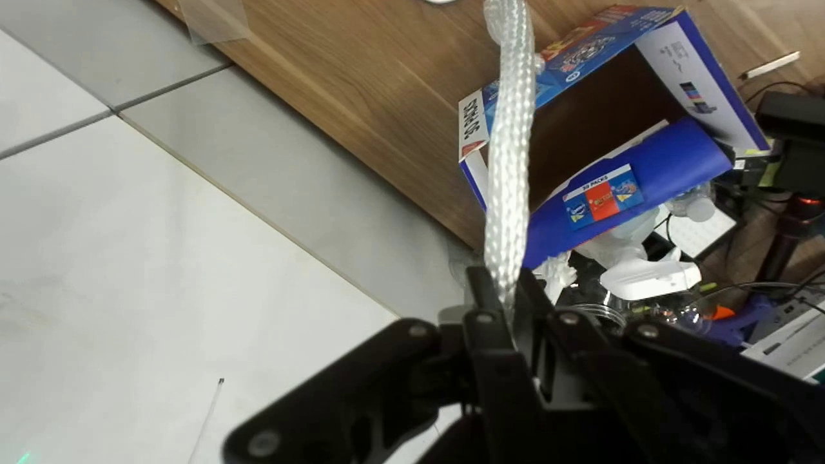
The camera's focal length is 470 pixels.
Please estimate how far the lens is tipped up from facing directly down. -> roughly 32°
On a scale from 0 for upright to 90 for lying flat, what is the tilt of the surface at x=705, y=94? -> roughly 28°
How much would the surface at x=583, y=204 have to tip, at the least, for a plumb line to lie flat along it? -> roughly 25°
